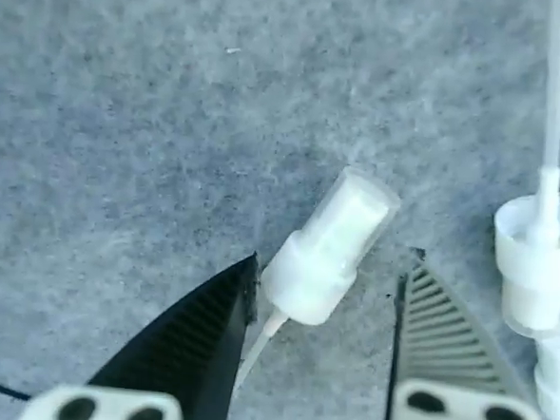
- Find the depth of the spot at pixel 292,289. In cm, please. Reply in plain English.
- The spot at pixel 292,289 appears at a camera distance of 11.7 cm.
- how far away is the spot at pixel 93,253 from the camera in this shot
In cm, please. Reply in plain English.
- The estimated depth of the spot at pixel 93,253 from the camera is 12.5 cm.
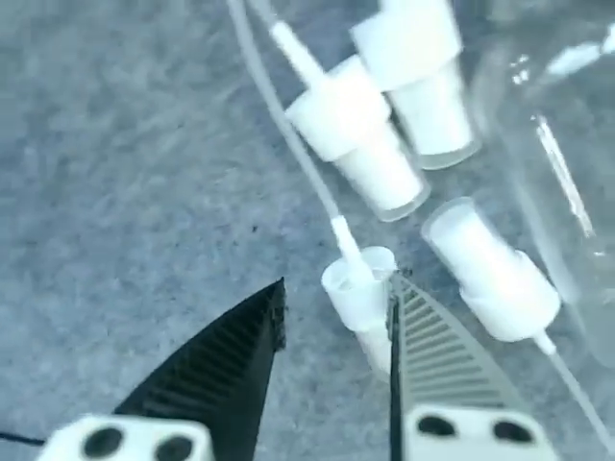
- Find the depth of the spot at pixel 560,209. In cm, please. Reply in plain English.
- The spot at pixel 560,209 appears at a camera distance of 12.5 cm.
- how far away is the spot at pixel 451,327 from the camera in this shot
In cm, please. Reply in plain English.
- The estimated depth of the spot at pixel 451,327 from the camera is 10.3 cm.
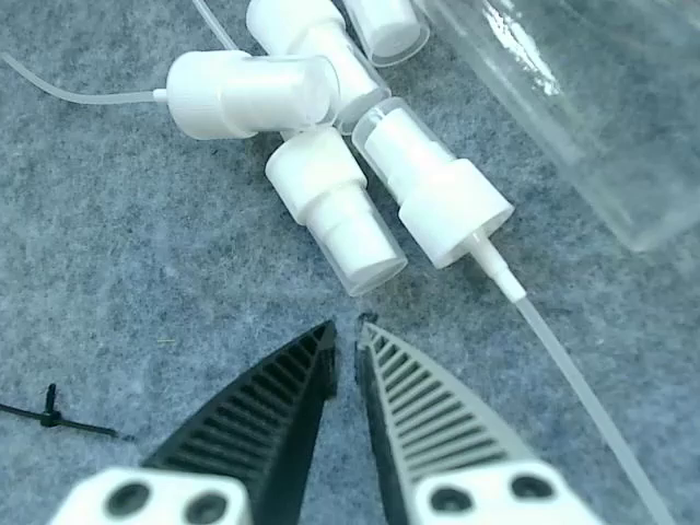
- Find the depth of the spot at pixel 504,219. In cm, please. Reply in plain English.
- The spot at pixel 504,219 appears at a camera distance of 11.3 cm.
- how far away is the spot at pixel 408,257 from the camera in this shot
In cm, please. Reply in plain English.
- The estimated depth of the spot at pixel 408,257 from the camera is 12.4 cm.
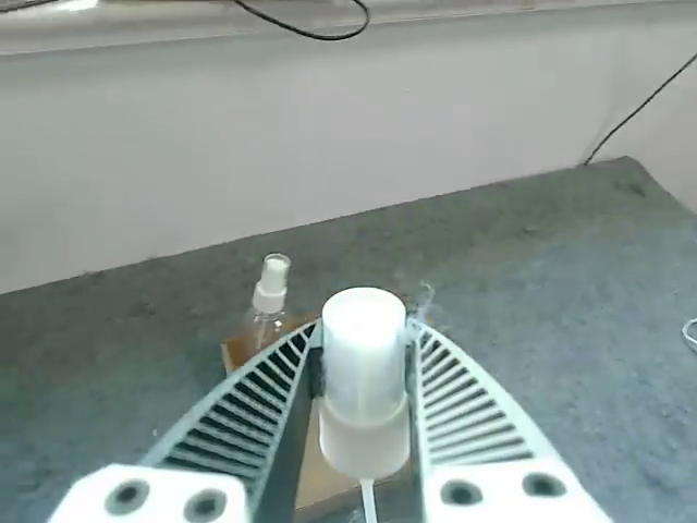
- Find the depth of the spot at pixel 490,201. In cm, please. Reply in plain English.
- The spot at pixel 490,201 appears at a camera distance of 64.9 cm.
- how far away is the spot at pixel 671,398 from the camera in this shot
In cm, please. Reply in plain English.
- The estimated depth of the spot at pixel 671,398 from the camera is 46.3 cm.
